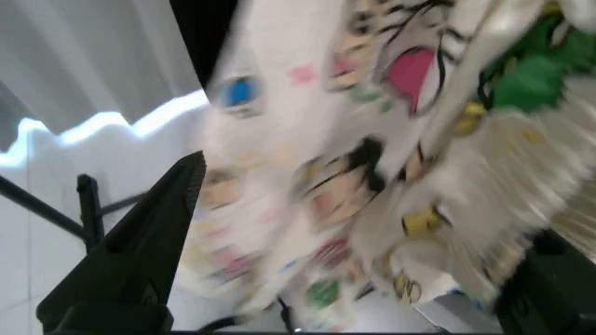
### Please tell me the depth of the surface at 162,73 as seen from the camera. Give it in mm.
929 millimeters

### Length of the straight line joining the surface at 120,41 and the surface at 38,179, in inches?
17.3 inches

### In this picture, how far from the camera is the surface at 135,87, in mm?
909 millimeters

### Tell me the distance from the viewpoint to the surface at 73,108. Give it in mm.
894 millimeters

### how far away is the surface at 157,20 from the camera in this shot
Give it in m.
0.813 meters

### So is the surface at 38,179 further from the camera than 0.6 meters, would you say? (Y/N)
Y

